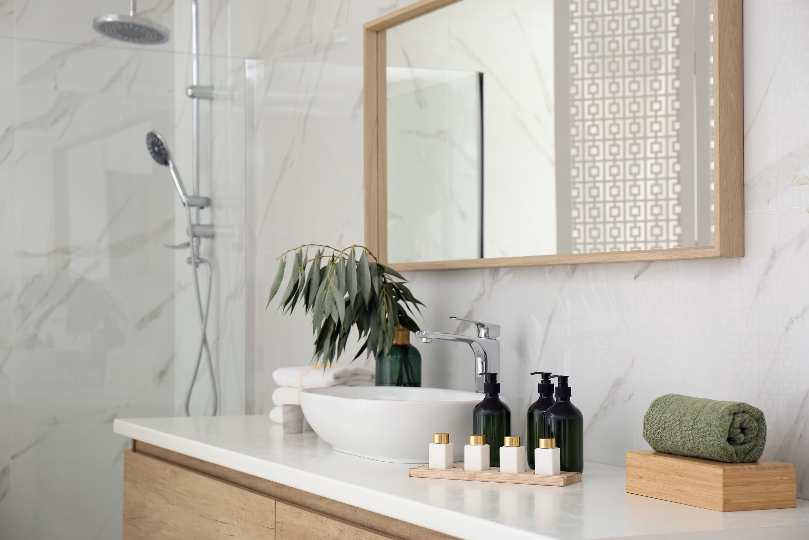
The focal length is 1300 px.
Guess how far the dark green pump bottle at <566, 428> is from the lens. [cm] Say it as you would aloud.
Two hundred forty-one centimetres.
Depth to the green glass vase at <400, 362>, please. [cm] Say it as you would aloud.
Two hundred ninety-six centimetres.
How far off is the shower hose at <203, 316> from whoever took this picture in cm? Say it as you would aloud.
Three hundred ninety-five centimetres.
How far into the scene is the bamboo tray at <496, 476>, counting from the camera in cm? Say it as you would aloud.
Two hundred thirty-three centimetres.
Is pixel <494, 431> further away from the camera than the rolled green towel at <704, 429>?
Yes.
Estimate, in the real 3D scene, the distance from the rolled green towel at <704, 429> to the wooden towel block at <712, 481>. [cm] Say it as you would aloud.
Eight centimetres.
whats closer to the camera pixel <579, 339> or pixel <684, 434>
Pixel <684, 434>.
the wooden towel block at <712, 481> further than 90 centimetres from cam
Yes.
